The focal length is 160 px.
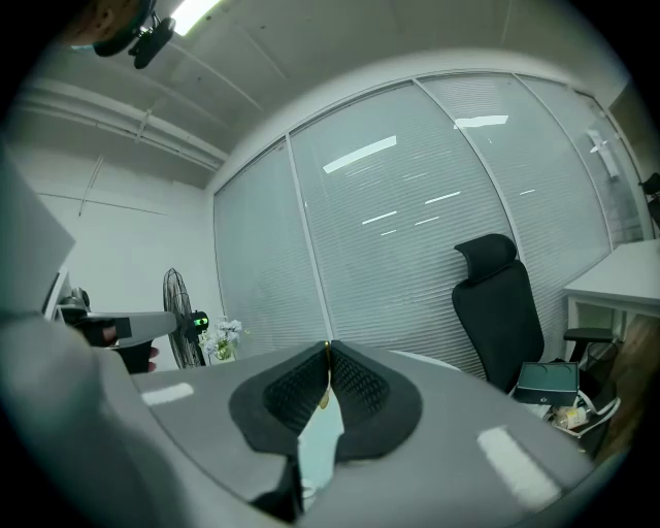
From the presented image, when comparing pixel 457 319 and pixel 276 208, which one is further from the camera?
pixel 276 208

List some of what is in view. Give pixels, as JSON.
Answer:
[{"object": "spoon", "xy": [324, 399]}]

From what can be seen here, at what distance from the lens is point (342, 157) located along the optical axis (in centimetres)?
85.7

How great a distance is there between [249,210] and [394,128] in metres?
1.209

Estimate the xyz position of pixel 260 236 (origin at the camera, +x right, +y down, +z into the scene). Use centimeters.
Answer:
(-52.5, -19.4, 109.4)

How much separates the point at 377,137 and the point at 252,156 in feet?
3.615

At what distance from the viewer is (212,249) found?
4.449ft

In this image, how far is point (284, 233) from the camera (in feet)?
3.298

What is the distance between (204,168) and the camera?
159.4 cm

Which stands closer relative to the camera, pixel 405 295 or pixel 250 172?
pixel 405 295

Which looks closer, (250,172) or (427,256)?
(427,256)

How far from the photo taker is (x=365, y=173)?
801 mm

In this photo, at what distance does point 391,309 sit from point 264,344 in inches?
37.59

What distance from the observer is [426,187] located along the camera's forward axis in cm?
67.6

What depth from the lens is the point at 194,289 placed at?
46.62 inches

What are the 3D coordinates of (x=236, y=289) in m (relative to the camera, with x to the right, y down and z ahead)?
(-0.800, 0.226, 1.196)

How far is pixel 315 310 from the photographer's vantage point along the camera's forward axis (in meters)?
0.894

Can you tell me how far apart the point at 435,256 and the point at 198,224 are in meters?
2.139
